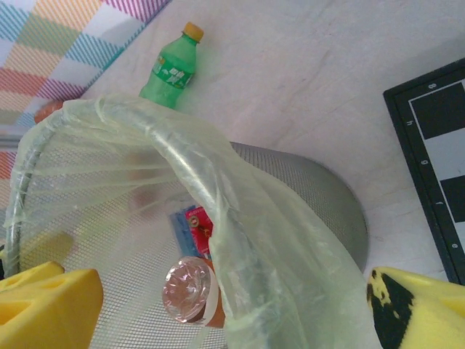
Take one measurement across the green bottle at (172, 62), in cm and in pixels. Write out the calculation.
True size: about 6.2 cm
Endpoints: (158, 56), (194, 73)
Size in pixels = sqrt((194 - 158)^2 + (73 - 56)^2) = 40 px
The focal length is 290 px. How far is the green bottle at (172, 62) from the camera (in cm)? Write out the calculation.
Depth = focal length * true size / size in pixels = 290 * 6.2 / 40 = 45.0 cm
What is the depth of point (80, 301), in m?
0.082
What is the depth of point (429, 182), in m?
0.268
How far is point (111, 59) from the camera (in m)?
0.661
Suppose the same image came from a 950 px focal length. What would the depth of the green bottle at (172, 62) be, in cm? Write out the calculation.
Depth = focal length * true size / size in pixels = 950 * 6.2 / 40 = 147.2 cm
